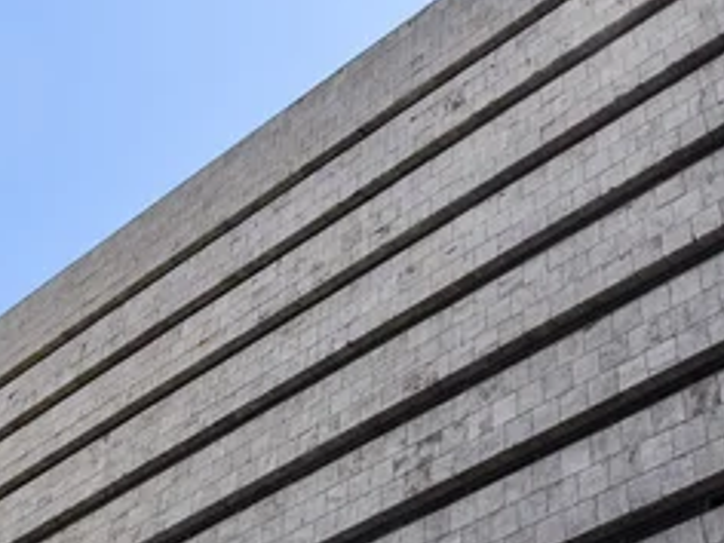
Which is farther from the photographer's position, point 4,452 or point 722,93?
point 4,452

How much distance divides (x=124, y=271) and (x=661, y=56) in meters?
16.5

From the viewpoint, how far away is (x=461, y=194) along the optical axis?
28.5 m

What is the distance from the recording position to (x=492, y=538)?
885 inches

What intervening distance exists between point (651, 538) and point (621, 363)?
3.28m

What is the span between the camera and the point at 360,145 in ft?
106

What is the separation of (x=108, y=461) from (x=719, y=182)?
15663 millimetres

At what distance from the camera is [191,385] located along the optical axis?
32.2m

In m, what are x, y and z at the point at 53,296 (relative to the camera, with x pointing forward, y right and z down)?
(40.56, -8.46, 0.68)

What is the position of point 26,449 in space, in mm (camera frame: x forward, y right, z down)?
(36325, -8296, 4398)

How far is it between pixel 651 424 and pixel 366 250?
955 cm

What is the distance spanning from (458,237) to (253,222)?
25.7 feet

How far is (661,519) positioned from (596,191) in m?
6.80

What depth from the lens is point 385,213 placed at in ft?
99.1

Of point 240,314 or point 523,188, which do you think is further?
point 240,314

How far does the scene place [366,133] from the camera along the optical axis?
3249 centimetres

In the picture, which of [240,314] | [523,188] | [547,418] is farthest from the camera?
[240,314]

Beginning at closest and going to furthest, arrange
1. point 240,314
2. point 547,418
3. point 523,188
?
point 547,418 < point 523,188 < point 240,314

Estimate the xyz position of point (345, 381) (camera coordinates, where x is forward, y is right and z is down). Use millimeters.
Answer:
(27791, -318, 2088)

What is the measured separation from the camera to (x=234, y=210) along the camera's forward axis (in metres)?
35.0

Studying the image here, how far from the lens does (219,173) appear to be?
36962mm

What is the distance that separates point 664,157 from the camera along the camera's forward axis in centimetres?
2484

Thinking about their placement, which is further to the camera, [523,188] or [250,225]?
[250,225]
